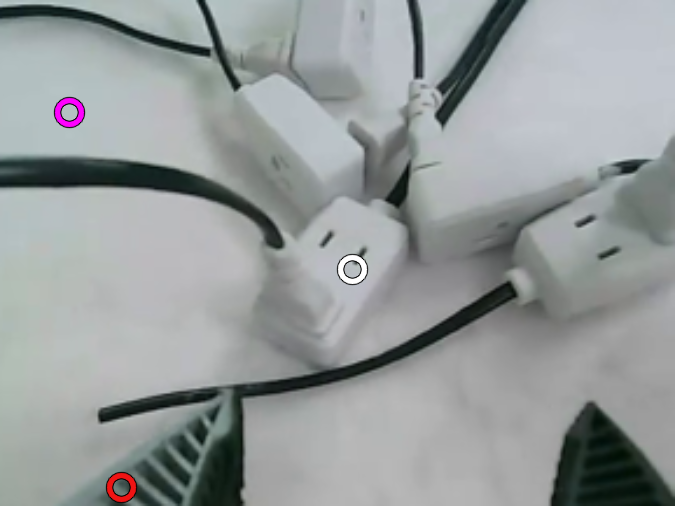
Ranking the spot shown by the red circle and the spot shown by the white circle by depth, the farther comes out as the spot shown by the white circle.
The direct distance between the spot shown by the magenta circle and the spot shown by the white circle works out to 14.6 cm.
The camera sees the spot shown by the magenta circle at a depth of 28.4 cm.
